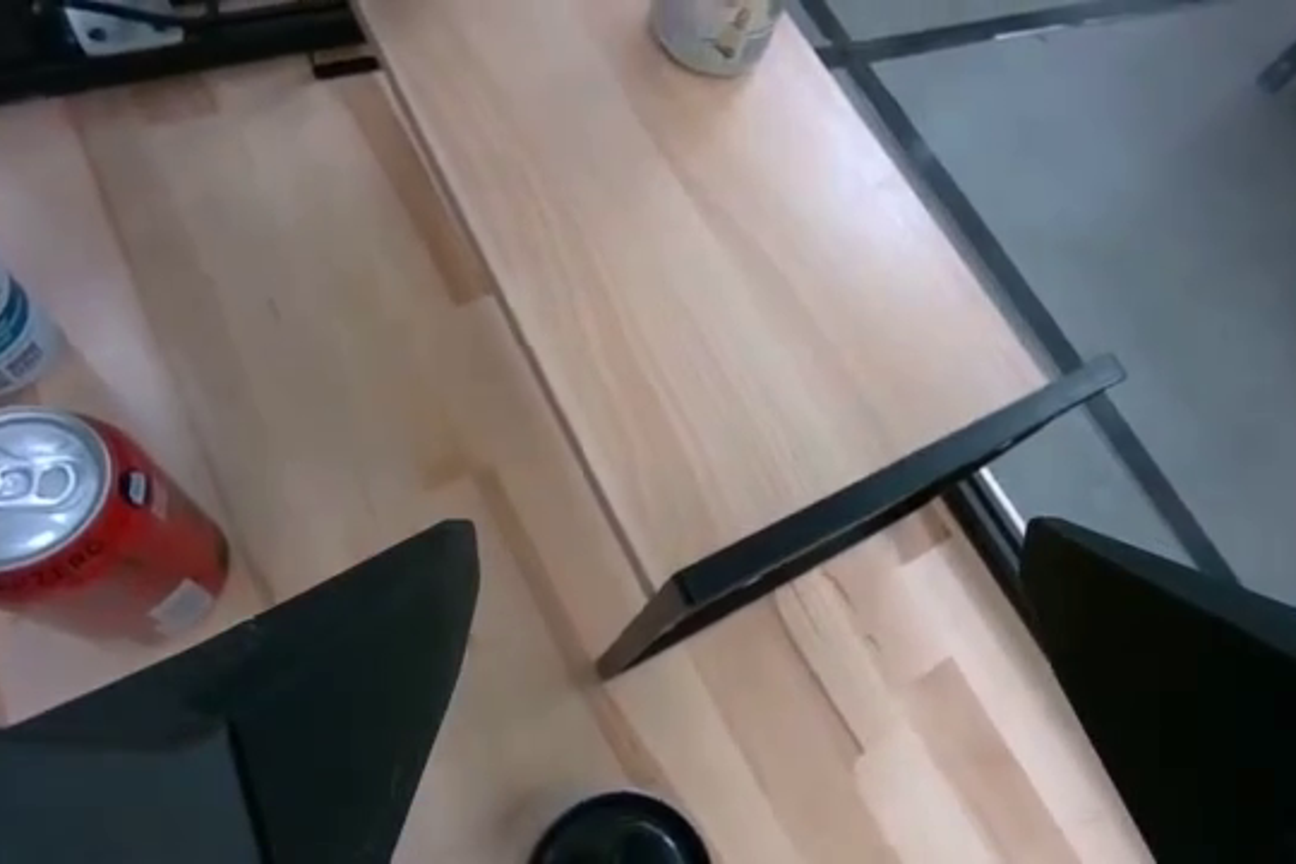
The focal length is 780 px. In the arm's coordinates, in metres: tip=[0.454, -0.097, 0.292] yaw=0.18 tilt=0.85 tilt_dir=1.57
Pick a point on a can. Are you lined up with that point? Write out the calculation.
Can: at (78, 541)
Where the gripper would land, going straight down: (592, 746)
Gap right in the image ~ -0.173 m
Gap up in the image ~ 0.045 m
Image right, in the arm's axes = (cos(yaw), sin(yaw)) = (cos(0.18), sin(0.18)) = (0.984, 0.179)
Image up, in the arm's axes = (-sin(yaw), cos(yaw)) = (-0.179, 0.984)
Move = gap right * image right + gap up * image up = -0.173 * (0.984, 0.179) + 0.045 * (-0.179, 0.984) = (-0.178, 0.013) m
New position = tip + move = (0.454, -0.097) + (-0.178, 0.013) = (0.276, -0.084) m
Length of the move = sqrt((-0.178)**2 + 0.013**2) = 0.178 m
Lined up (within 0.02 m)? 0.178 >= 0.02, so no
